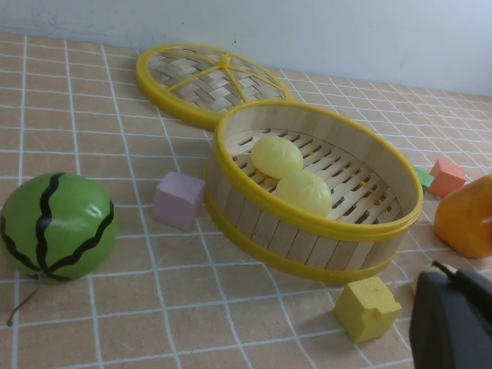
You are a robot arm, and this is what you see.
width of the basket: 7.5 inches.
the basket camera range: 14.9 inches.
